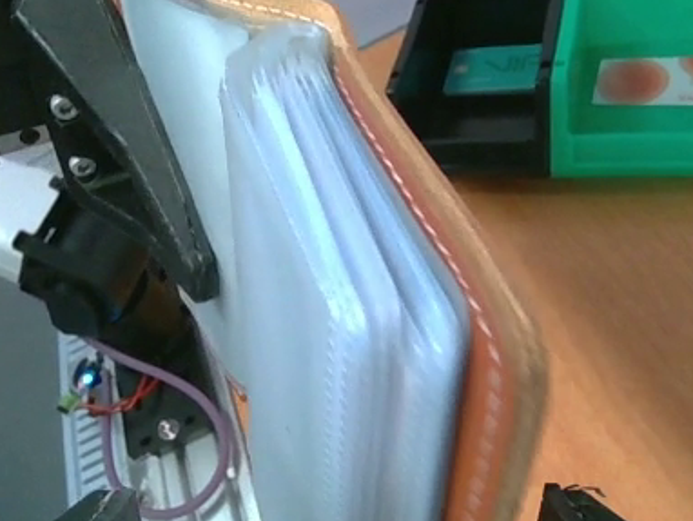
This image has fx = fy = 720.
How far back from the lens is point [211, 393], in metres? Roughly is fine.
0.51 metres
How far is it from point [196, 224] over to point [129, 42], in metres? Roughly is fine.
0.05 metres
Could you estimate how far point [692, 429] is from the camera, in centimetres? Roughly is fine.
40 centimetres
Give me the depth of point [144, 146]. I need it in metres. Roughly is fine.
0.16 metres
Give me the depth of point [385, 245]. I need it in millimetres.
74 millimetres
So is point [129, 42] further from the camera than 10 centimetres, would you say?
Yes
